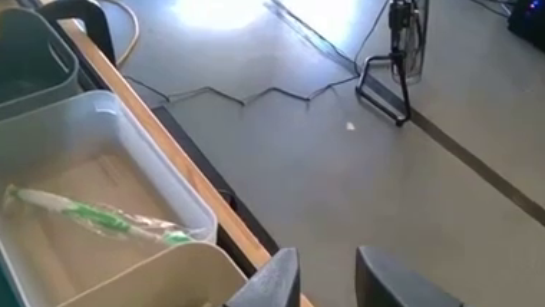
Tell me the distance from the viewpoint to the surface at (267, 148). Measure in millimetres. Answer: The camera is 1715 millimetres from the surface at (267, 148).
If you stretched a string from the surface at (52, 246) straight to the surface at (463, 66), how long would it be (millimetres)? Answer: roughly 2240 millimetres
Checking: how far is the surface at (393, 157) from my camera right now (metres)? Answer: The surface at (393, 157) sits about 1.741 metres away.
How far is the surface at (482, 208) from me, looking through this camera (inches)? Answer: Looks like 63.0 inches.
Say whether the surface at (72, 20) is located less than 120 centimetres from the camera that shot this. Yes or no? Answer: yes
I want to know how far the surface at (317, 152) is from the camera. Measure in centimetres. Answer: Somewhere near 172.4 centimetres.
